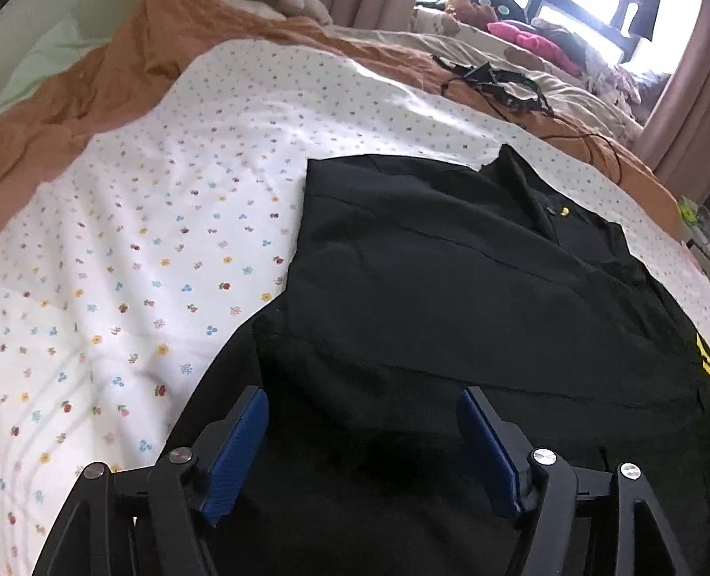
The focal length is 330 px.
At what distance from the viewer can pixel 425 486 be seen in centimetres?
13.6

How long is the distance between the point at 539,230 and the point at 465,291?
0.17 metres

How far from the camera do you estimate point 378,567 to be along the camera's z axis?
10.5 centimetres

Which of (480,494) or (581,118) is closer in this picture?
(480,494)

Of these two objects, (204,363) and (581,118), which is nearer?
(204,363)

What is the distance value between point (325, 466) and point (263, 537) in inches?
1.81

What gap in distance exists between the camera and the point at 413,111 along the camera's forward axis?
1.434 feet

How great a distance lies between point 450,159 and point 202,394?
409 millimetres

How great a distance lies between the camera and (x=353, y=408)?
15.4 cm

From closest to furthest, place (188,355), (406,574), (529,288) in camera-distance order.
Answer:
1. (406,574)
2. (188,355)
3. (529,288)

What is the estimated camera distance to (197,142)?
32.9 cm

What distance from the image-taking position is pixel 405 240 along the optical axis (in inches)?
9.54

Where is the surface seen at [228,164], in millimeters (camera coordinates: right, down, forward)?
(-135, -134, 312)

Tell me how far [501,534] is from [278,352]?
15.3 centimetres

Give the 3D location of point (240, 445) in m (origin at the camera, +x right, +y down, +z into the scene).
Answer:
(-0.033, 0.045, 0.081)

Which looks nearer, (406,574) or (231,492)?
(231,492)

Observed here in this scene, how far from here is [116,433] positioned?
121mm

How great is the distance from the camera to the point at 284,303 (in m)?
0.18

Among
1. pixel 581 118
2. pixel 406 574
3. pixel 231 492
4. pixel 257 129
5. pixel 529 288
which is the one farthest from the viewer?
pixel 581 118

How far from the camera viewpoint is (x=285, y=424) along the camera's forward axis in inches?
5.72

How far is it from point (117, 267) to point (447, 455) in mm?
252

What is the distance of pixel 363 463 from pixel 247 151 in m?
0.33

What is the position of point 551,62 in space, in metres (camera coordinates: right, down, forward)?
(0.853, -1.013, 0.976)
